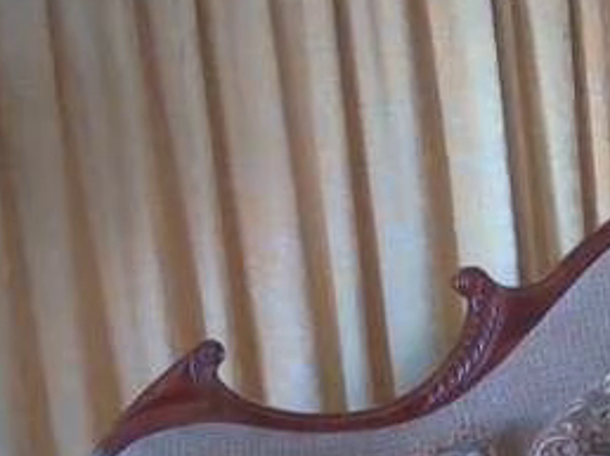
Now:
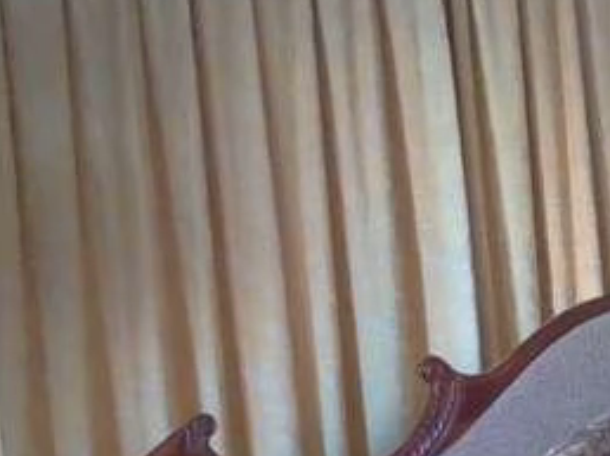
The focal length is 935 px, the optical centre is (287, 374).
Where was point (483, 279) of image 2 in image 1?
[519, 180]
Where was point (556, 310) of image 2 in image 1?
[603, 214]
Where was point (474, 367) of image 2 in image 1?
[513, 279]
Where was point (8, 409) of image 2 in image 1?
out of view
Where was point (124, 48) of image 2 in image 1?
out of view
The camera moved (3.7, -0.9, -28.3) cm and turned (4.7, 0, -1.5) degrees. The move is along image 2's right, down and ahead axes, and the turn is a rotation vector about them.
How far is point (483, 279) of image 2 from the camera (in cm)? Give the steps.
Match in image 1: (519, 180)
Lens distortion: small
With the camera's turn undone = (519, 180) rotated by (-4.7, 0, 1.5) degrees = (520, 265)
Shift in x = 520 - 483 = 37 px
Pixels from centre = 520 - 287 = 233 px
Depth = (focal length * move right - pixels from centre * move ahead) / shift = (935 * 3.7 - 233 * (-28.3)) / 37 = (3459.5 - (-6593.9)) / 37 = 10053.4 / 37 = 271.7 cm
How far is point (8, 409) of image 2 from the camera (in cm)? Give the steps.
Match in image 1: out of view, so can't triangulate
Depth ≈ 266.8 cm
